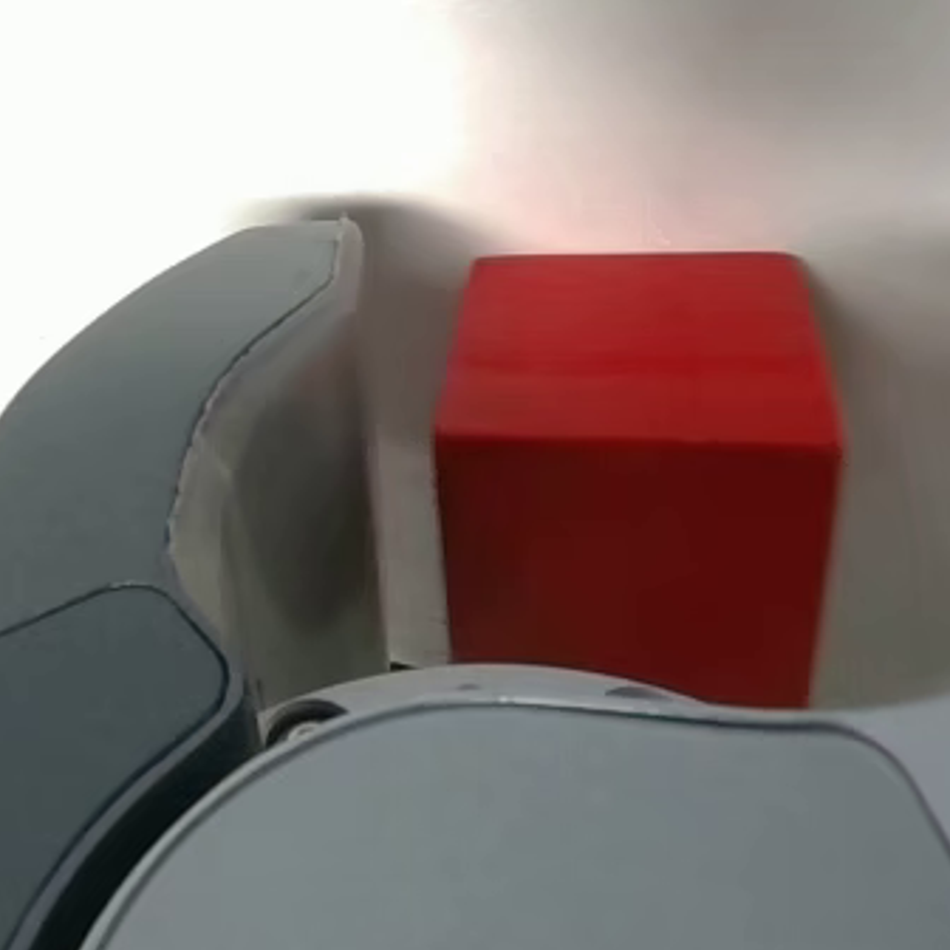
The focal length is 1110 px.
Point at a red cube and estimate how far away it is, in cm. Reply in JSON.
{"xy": [634, 405], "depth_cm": 11.1}
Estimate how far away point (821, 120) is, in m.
0.126
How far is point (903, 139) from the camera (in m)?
0.125
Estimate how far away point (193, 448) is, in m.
0.088
